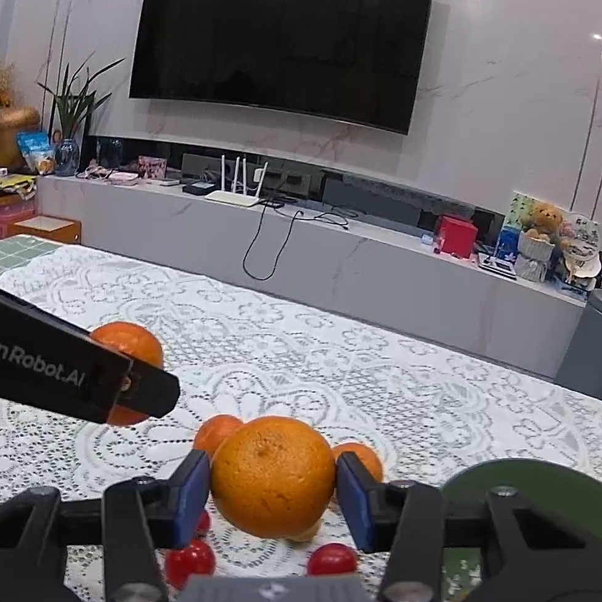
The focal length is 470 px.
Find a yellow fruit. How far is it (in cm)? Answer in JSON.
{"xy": [272, 483], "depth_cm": 13.8}
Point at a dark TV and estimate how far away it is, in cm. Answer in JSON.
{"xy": [303, 33], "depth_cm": 146.9}
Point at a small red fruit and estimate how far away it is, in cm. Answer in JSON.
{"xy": [334, 558], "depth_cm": 25.6}
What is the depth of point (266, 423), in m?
0.15
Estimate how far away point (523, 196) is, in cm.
153.3
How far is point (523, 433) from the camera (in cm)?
44.6
